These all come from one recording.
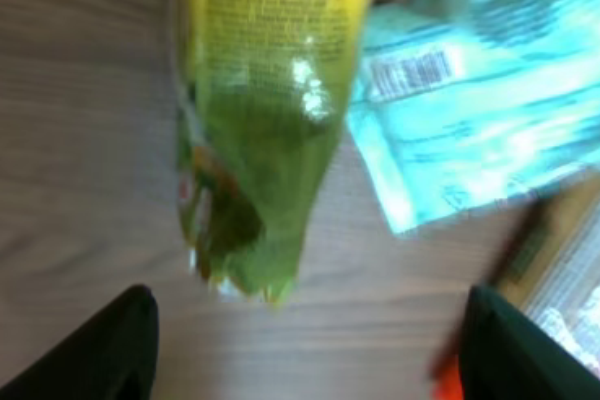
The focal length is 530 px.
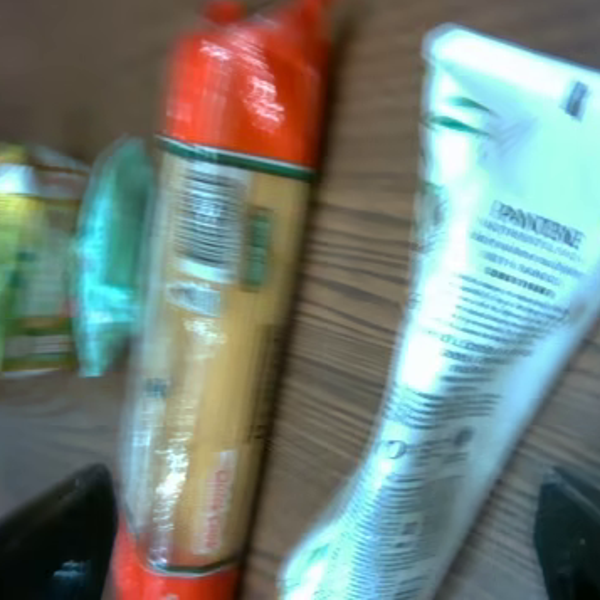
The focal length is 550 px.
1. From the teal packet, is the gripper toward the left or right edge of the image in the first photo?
left
